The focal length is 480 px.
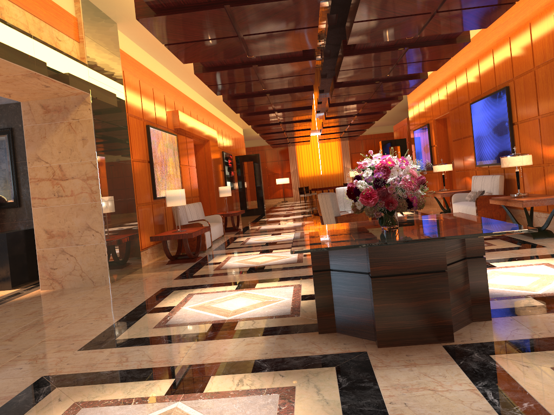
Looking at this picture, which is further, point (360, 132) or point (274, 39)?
point (360, 132)

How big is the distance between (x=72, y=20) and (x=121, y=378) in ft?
17.4

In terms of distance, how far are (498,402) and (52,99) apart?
6.65 metres

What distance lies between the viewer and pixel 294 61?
838 centimetres

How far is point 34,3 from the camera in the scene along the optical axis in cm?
573

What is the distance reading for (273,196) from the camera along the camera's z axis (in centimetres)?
3107

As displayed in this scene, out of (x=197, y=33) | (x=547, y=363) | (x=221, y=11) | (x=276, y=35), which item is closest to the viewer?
(x=547, y=363)

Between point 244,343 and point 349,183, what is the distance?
1541 mm

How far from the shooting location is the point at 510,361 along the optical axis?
2868 mm

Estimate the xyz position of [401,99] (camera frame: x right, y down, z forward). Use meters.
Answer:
(3.63, -2.60, 13.95)

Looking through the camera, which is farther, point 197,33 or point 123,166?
point 123,166

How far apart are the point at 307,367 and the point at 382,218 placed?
136 cm

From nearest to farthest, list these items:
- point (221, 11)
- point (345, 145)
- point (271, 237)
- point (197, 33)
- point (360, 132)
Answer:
point (221, 11) < point (197, 33) < point (271, 237) < point (360, 132) < point (345, 145)

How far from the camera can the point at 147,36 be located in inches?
352

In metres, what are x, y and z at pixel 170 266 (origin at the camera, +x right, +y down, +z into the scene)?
(-1.77, 1.31, 7.98)

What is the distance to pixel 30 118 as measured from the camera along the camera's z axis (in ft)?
22.6

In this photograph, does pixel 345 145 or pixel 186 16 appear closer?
pixel 186 16

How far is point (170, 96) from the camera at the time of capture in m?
11.4

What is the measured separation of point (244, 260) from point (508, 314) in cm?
472

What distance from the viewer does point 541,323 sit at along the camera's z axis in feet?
11.3

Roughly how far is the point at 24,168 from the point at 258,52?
14.2 ft

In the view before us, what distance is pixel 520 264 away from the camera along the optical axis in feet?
18.0

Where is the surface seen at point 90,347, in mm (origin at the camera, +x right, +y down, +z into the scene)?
(-1547, 1320, 3979)
